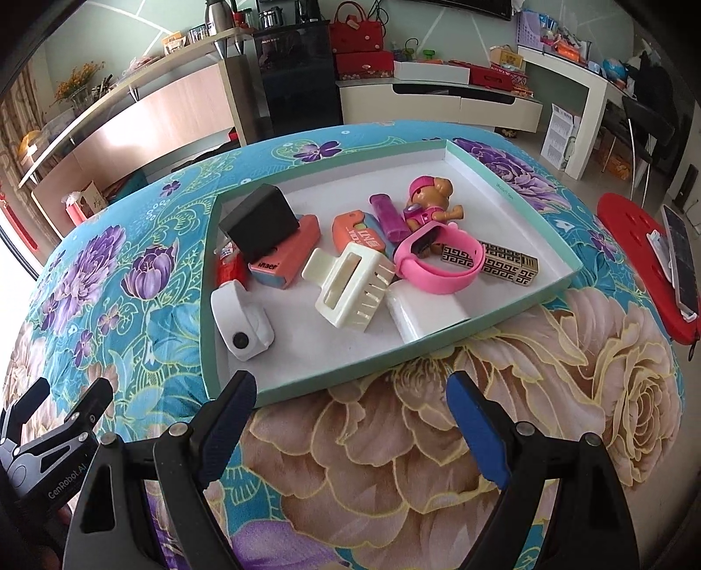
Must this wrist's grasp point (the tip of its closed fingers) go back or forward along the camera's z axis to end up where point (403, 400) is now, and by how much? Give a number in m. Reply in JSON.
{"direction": "forward", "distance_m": 0.022}

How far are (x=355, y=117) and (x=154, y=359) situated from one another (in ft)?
4.381

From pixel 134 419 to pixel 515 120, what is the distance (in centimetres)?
197.9

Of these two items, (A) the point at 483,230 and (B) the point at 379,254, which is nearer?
(B) the point at 379,254

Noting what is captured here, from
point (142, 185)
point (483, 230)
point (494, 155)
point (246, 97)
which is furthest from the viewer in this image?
point (142, 185)

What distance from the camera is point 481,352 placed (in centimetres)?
16.2

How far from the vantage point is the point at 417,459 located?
0.129 m

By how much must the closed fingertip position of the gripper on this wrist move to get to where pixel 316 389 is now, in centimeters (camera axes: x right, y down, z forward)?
(-2.0, 1.6, 2.5)

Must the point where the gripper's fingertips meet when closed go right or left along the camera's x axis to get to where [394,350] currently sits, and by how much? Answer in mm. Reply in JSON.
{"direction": "right", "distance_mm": 23}

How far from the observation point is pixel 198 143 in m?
1.243

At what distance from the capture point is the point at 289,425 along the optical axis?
0.487 ft

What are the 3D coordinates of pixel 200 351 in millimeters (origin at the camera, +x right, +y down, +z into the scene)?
(-95, 32, 151)

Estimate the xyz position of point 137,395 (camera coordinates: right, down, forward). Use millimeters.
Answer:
(-175, 78, 161)

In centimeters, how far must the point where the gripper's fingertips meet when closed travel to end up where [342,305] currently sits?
4.4

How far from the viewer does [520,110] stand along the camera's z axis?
1077mm

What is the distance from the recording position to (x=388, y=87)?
38.25 inches

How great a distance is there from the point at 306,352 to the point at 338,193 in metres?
0.179

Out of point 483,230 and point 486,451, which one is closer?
point 486,451

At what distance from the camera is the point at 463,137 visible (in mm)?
343

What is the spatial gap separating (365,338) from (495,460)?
0.122 meters

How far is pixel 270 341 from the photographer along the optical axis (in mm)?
174

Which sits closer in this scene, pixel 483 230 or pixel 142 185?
pixel 483 230

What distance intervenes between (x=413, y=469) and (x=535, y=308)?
14.8cm

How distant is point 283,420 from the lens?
150 mm

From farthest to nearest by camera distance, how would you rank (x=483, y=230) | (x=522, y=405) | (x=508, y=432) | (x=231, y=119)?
1. (x=231, y=119)
2. (x=483, y=230)
3. (x=522, y=405)
4. (x=508, y=432)

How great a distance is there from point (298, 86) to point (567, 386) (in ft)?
4.334

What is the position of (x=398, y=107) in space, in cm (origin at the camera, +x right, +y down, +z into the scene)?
(24.7, -96.8, 106.8)
